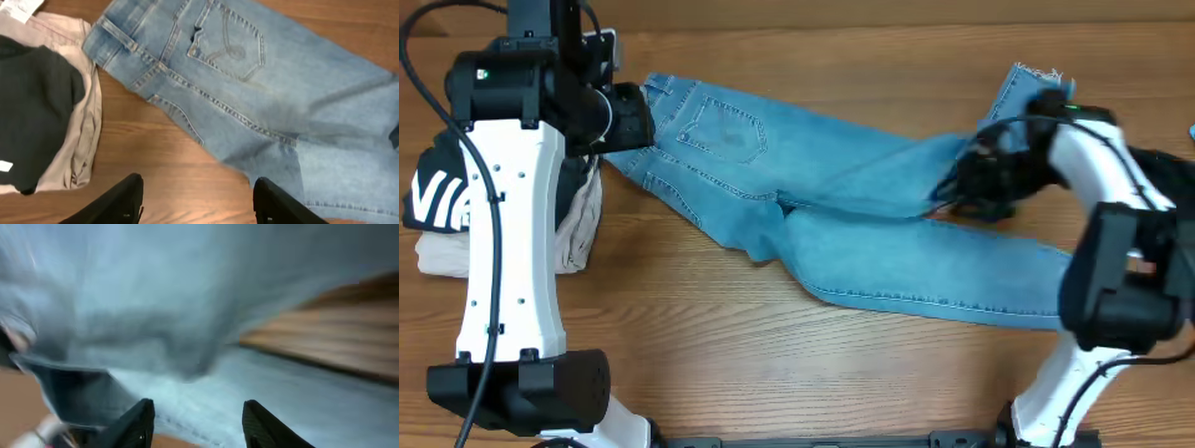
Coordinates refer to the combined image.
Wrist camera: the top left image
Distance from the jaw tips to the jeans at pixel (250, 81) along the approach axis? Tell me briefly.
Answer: Still 11.5 in.
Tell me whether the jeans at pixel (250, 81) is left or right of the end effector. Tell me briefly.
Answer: Right, no doubt.
